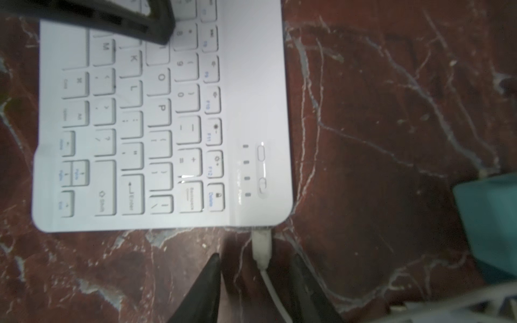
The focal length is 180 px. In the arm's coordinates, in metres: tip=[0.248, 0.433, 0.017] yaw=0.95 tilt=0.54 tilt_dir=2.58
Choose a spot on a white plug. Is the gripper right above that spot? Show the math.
White plug: pixel (261, 242)
Where the gripper would land: (255, 260)
Offset right in the picture ≈ 0.004 m
Offset up in the picture ≈ 0.009 m
Picture right, in the arm's axes = (cos(yaw), sin(yaw)) = (cos(0.95), sin(0.95)) = (0.582, 0.813)
Picture up, in the arm's axes = (-sin(yaw), cos(yaw)) = (-0.813, 0.582)
Move = offset right × picture right + offset up × picture up = 0.004 × (0.582, 0.813) + 0.009 × (-0.813, 0.582) = (-0.005, 0.008) m
New position = tip + move = (0.248, 0.433) + (-0.005, 0.008) = (0.243, 0.441) m
Distance to move = √((-0.005)² + 0.008²) = 0.009 m
Lined up (within 0.02 m)? 0.009 < 0.02, so yes
